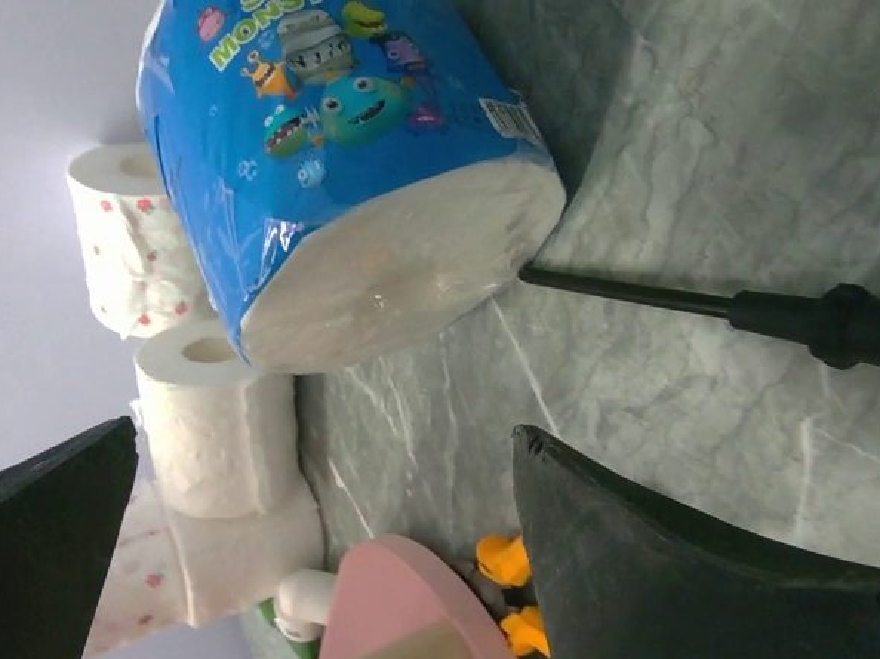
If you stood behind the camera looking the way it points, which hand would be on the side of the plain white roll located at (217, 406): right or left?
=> left
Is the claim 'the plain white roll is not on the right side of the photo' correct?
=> yes
